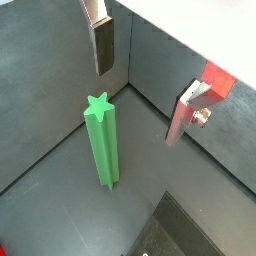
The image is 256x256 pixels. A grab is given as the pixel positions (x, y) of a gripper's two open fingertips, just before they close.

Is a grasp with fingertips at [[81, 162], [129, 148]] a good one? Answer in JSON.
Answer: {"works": false, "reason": "slips"}

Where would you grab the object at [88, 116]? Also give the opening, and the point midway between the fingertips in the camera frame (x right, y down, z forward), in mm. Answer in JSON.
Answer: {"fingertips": [[79, 133], [123, 122]], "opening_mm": 57, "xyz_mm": [-30, -1, 201]}

